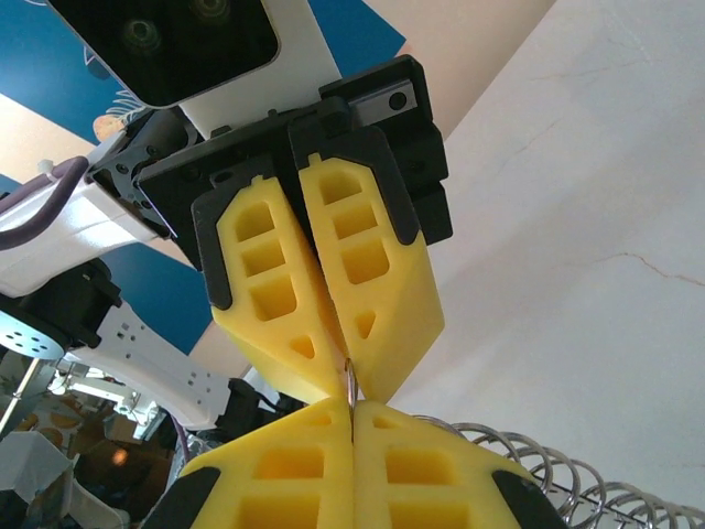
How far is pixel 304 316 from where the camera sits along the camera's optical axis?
99mm

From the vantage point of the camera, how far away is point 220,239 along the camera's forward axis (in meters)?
0.113

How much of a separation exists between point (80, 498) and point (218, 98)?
3.116 m

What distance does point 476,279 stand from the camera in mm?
471

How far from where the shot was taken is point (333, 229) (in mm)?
107

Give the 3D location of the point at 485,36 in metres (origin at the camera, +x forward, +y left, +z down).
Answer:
(0.682, -0.214, -0.361)

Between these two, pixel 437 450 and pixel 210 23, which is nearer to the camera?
pixel 437 450

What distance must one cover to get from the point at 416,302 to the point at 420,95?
0.078 metres

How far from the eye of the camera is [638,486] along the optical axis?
0.845 feet

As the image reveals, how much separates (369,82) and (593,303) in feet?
0.944

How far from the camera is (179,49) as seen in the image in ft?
0.348

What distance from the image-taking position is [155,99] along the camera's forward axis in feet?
0.376

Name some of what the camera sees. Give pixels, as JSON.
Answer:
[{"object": "keyring", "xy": [349, 380]}]

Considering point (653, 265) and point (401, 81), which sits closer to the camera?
point (401, 81)

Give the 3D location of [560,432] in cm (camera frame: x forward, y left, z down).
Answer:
(31.3, -15.3, 12.2)

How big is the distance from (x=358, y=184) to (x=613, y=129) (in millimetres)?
400

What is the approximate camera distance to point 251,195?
0.386 ft

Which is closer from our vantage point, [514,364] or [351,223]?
[351,223]
